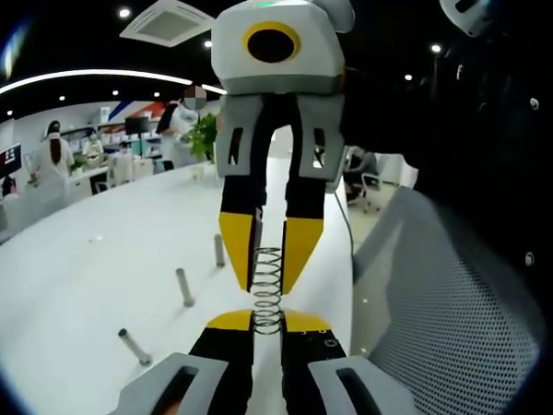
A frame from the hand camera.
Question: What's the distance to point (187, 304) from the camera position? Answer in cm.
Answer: 21.7 cm

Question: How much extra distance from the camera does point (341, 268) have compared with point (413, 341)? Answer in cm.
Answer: 19.2 cm

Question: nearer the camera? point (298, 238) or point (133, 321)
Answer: point (298, 238)

